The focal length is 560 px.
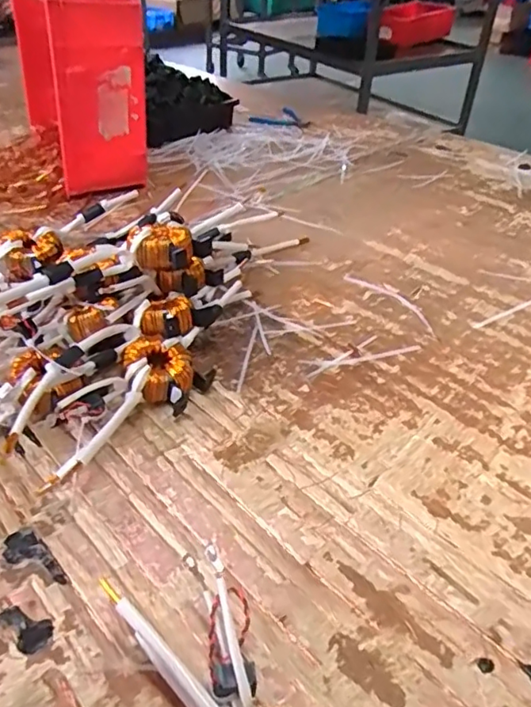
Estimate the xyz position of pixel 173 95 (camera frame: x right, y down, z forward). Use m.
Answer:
(-0.184, -0.512, 1.069)

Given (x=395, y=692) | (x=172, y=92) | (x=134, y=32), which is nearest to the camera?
(x=395, y=692)

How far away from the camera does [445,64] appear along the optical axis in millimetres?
2546

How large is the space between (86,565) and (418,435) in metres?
0.312

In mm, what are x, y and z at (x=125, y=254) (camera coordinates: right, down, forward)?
(-149, -105, 576)

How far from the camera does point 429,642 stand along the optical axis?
1.304ft

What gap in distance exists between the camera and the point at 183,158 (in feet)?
3.412

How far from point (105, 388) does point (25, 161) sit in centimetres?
64.4

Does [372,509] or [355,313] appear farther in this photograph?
[355,313]

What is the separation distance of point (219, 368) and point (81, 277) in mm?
169

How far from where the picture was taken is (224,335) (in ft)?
2.075

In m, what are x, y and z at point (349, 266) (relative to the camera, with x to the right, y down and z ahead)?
(0.111, -0.119, 0.762)

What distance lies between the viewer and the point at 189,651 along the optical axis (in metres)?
0.380

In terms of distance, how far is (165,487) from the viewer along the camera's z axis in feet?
1.553

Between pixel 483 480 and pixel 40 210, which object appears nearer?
pixel 483 480

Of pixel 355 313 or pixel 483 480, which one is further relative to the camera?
pixel 355 313

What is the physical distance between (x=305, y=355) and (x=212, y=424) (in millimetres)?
145

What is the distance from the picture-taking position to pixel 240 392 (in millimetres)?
566

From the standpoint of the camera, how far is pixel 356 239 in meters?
0.814

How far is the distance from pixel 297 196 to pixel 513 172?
41.2cm

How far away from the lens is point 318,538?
1.472 feet

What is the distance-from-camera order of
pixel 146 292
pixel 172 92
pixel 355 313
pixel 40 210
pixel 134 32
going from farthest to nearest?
pixel 172 92
pixel 40 210
pixel 134 32
pixel 355 313
pixel 146 292

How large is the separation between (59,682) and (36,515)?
12.7cm
